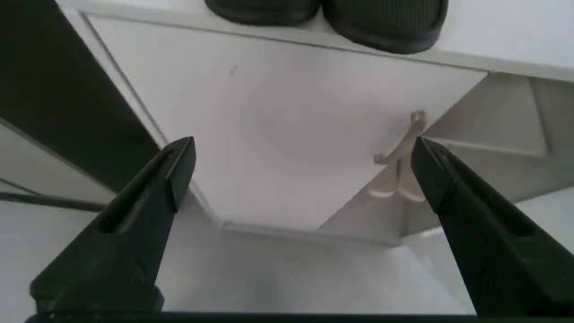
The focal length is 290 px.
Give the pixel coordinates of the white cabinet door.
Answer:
(268, 107)

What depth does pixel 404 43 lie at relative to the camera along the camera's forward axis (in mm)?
185

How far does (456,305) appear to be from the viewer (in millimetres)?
737

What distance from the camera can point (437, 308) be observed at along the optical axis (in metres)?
0.74

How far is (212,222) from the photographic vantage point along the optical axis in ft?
2.54
